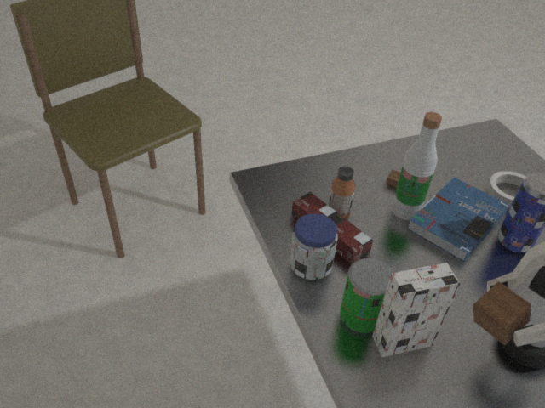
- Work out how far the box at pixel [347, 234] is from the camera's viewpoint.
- 1.00 m
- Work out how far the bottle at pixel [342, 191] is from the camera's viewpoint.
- 1.03 m
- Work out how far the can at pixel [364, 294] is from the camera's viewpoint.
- 0.82 m
